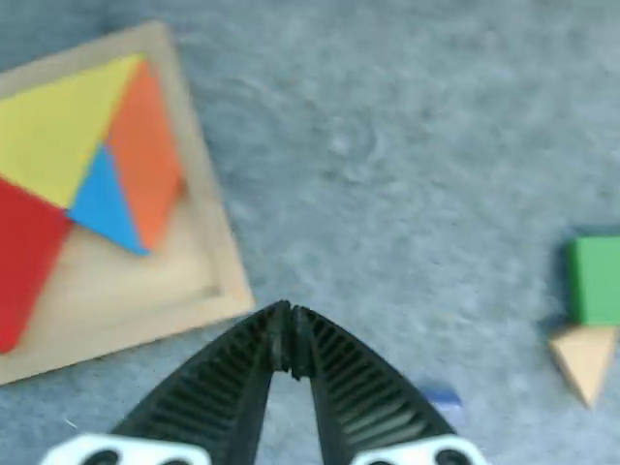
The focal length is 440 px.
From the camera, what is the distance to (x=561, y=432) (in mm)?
187

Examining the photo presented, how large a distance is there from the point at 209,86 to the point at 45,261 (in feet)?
0.321

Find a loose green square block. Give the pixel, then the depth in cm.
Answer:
(593, 281), 16.8 cm

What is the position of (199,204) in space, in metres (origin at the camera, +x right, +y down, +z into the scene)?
(-0.050, -0.011, 0.177)

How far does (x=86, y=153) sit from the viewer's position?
17.2 centimetres

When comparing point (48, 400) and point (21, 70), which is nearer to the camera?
point (21, 70)

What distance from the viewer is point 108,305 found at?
18.6 centimetres

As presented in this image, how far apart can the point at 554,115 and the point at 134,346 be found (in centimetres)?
19.8

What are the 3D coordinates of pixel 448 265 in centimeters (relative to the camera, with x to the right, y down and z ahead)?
(5.2, 1.4, 18.1)

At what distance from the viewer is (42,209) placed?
0.560ft

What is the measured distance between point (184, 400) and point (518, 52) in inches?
6.69

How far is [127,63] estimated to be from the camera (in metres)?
0.170

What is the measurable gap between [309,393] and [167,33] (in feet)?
0.524

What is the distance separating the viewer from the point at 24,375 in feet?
0.618

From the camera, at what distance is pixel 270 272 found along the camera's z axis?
0.604ft

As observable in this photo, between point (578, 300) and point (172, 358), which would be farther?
point (172, 358)

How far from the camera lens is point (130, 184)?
0.173 m

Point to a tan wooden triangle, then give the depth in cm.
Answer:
[583,357], 17.4 cm
